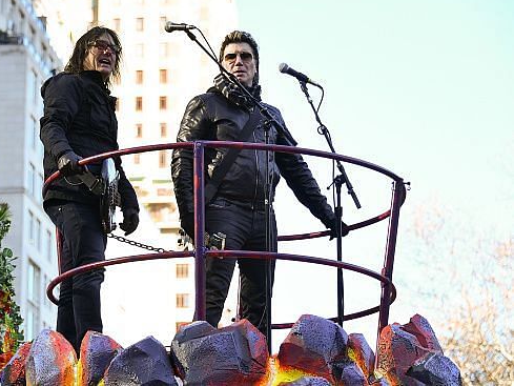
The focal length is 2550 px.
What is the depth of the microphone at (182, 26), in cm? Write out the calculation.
Edge pixels: (164, 27), (195, 27)
True span parallel to the image plane: about 15.7 cm
Span in the image = 195 - 164 = 31 px
Distance from the camera = focal length * true span / span in the image = 2550 * 15.7 / 31 = 1291.5 cm
